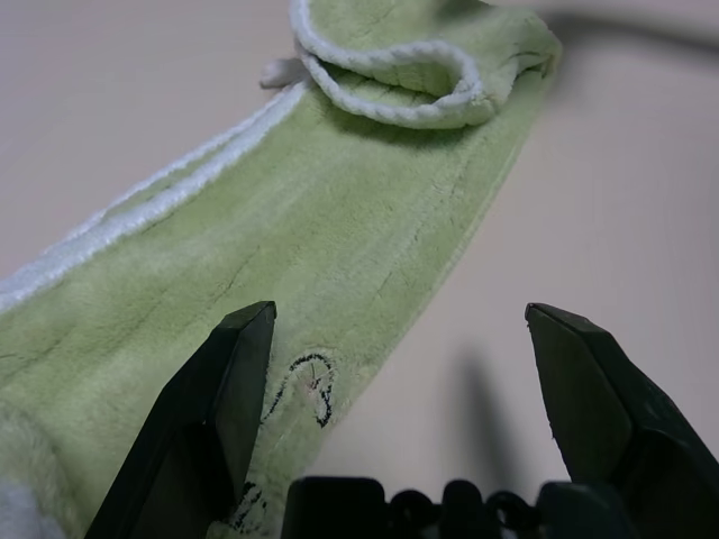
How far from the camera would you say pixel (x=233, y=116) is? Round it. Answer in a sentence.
From the lens, pixel (x=233, y=116) is about 9 in away.
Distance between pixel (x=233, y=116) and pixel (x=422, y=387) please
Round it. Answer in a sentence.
The Euclidean distance from pixel (x=233, y=116) to pixel (x=422, y=387) measures 7 in.
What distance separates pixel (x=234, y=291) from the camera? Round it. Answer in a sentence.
Pixel (x=234, y=291) has a depth from the camera of 6 in.
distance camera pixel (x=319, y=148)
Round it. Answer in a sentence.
The range from the camera to pixel (x=319, y=148) is 8 in.
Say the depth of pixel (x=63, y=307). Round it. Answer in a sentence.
From where the picture was taken, pixel (x=63, y=307) is about 6 in away.
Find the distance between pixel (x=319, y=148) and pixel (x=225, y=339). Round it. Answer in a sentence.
The actual distance between pixel (x=319, y=148) and pixel (x=225, y=339) is close to 5 in.
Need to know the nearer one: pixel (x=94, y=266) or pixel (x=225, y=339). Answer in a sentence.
Out of pixel (x=94, y=266) and pixel (x=225, y=339), closest to the camera is pixel (x=225, y=339).
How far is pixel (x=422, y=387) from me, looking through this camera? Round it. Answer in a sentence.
By my estimate, pixel (x=422, y=387) is 6 in from the camera.
